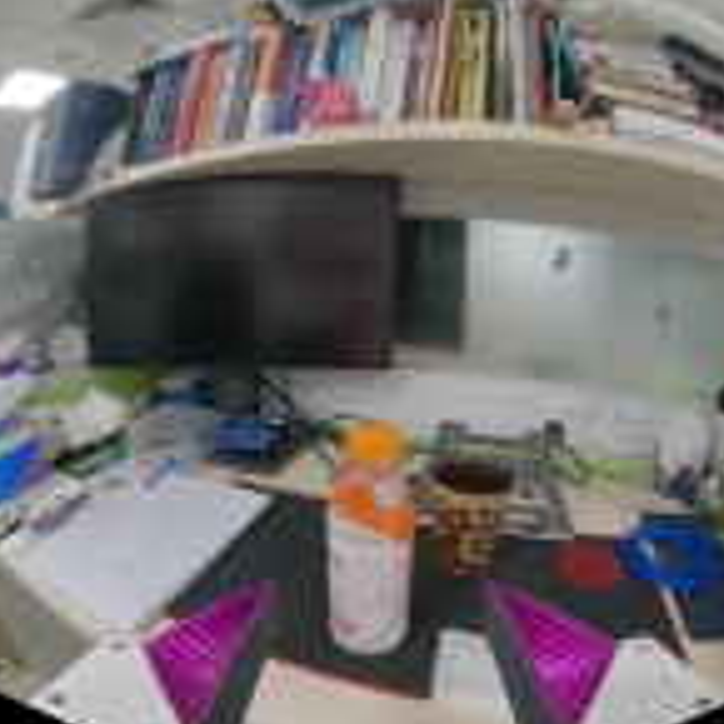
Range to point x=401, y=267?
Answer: About 73.9 centimeters
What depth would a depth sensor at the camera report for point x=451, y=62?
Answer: About 49.0 centimeters
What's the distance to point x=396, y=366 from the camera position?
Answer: About 77.6 centimeters
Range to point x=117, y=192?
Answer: About 62.5 centimeters
